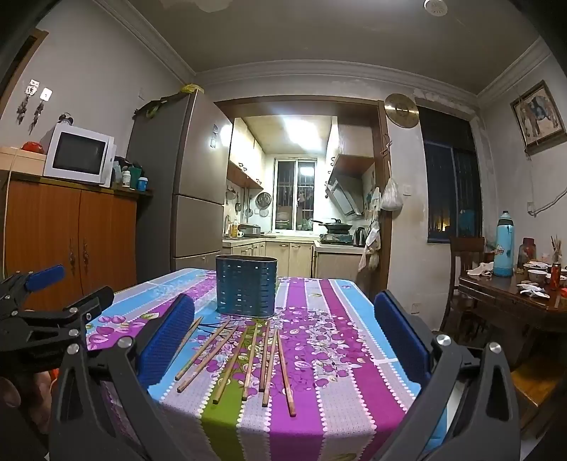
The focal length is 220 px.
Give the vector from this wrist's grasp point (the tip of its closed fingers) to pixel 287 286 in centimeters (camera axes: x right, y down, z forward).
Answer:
(1.2, 15.5, 66.5)

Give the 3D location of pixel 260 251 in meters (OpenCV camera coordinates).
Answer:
(-0.350, 0.250, 3.138)

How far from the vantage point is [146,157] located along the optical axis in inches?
45.33

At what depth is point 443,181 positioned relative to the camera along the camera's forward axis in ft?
5.185

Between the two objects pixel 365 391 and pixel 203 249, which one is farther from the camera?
pixel 203 249

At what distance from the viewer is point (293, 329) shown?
17.31 inches

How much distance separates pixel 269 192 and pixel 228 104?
2.281 metres

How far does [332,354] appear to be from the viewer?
33.5 cm

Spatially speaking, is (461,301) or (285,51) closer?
(461,301)

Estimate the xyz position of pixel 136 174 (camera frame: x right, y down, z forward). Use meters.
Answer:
(-0.835, -0.340, 0.988)

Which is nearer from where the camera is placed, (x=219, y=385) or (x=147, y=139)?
(x=219, y=385)

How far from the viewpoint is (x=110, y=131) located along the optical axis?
1.004 meters

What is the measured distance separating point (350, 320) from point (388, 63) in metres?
2.194

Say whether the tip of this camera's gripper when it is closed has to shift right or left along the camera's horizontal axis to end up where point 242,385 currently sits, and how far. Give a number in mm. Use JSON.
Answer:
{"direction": "left", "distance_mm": 60}

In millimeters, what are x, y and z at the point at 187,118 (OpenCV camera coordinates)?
(-579, -695, 1074)

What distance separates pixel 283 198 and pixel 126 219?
3219 millimetres

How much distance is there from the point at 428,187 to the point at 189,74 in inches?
101.19

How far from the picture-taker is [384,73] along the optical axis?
4.912 feet

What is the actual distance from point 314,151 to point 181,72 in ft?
8.656

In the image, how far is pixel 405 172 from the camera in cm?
154.8

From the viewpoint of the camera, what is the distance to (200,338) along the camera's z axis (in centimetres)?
36.5

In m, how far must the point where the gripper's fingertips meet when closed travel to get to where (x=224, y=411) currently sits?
0.197

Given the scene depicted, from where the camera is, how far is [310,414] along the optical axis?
0.194 meters

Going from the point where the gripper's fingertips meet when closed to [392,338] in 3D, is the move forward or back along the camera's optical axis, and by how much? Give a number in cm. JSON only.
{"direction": "back", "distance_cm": 4.1}

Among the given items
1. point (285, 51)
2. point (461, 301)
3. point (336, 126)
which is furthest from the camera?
point (336, 126)

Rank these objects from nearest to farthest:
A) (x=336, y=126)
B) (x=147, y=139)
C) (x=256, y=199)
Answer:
(x=147, y=139) < (x=336, y=126) < (x=256, y=199)

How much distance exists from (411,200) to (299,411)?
5.780 ft
